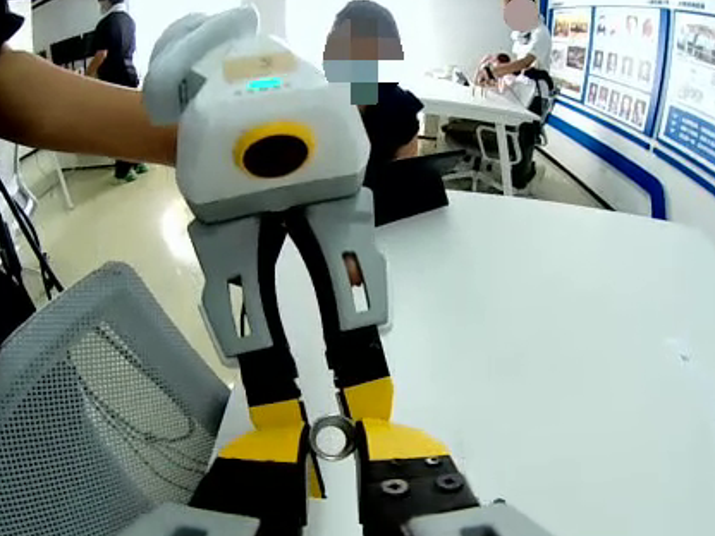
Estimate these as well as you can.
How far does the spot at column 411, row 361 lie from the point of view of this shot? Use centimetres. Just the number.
36.6
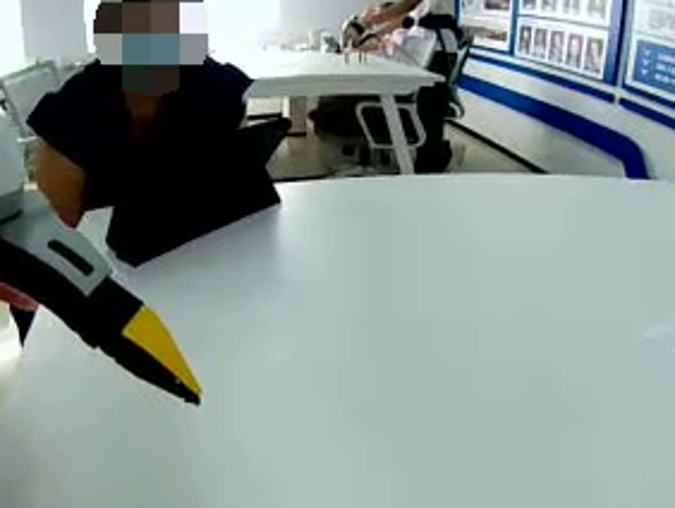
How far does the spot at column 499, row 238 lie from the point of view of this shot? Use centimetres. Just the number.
58.9
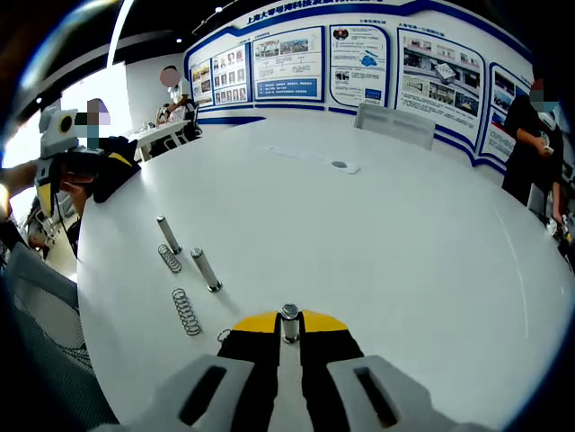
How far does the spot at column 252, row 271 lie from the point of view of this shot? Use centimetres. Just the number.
20.3
